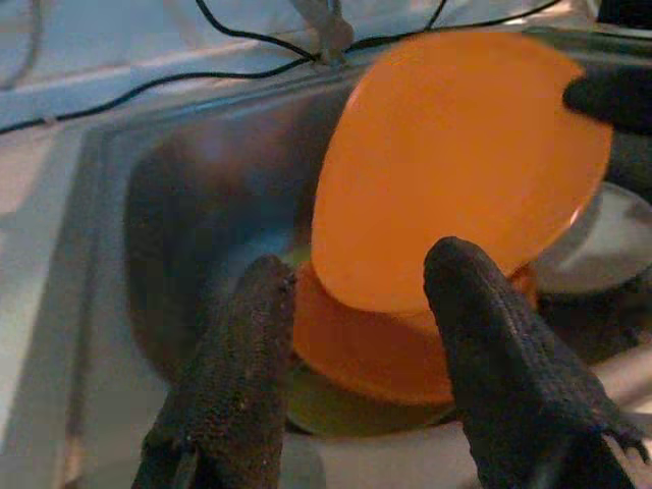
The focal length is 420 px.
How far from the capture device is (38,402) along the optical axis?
0.15 metres

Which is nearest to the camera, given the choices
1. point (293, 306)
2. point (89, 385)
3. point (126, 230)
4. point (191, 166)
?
point (293, 306)

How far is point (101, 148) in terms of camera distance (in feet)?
1.13

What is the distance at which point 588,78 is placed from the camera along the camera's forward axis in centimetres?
24.4

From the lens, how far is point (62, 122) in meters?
0.40

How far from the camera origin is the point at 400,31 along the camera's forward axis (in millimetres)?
503

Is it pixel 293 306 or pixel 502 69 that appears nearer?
pixel 293 306

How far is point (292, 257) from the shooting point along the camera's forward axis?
0.45m

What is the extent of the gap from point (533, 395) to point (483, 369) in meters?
0.01

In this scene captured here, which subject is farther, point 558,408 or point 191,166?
point 191,166

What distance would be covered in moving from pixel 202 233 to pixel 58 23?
23.5cm

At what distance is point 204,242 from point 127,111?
156 millimetres

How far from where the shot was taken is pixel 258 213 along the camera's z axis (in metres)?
0.43

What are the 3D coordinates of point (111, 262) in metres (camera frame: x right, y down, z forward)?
(-0.117, 0.008, 0.218)

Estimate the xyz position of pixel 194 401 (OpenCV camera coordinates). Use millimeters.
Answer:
(-20, 23, 61)

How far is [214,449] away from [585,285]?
1.278ft

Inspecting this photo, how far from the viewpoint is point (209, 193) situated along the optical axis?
38.5 cm
